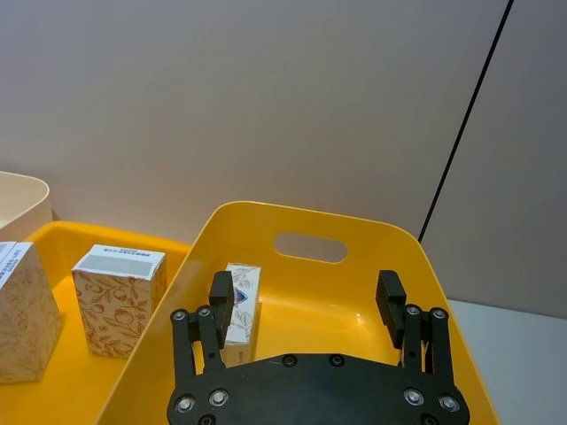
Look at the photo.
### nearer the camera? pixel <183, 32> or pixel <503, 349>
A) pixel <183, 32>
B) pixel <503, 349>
A

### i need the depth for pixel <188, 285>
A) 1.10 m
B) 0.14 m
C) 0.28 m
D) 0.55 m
C

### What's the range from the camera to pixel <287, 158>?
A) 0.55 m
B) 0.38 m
B

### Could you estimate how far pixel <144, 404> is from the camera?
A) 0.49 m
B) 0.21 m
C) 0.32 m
B

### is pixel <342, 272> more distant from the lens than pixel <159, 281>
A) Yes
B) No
A

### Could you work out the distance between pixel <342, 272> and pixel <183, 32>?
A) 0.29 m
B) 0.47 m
A

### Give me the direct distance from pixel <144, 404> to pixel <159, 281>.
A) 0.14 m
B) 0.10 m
B

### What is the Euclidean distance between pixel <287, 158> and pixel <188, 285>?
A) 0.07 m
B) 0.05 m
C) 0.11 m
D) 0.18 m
D

